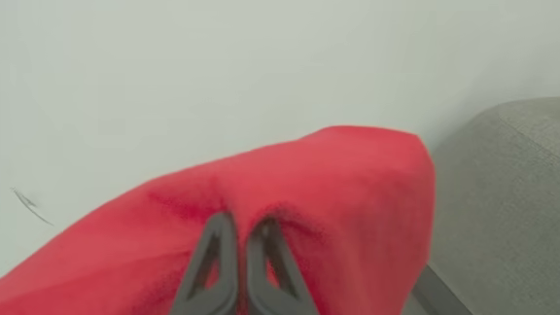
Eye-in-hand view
Prompt: please estimate depth for pixel (408, 54)
In cm, please. Format: JSON
Response: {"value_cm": 60.5}

Prompt: Compute the depth of pixel (271, 58) in camera coordinates. In cm, please. Format: JSON
Response: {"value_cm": 53.1}

Prompt: Compute the depth of pixel (256, 263) in camera coordinates. In cm, please. Format: JSON
Response: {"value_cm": 8.8}

Prompt: What depth would a depth sensor at the camera report for pixel (550, 189) (cm)? Format: JSON
Response: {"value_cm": 52.8}

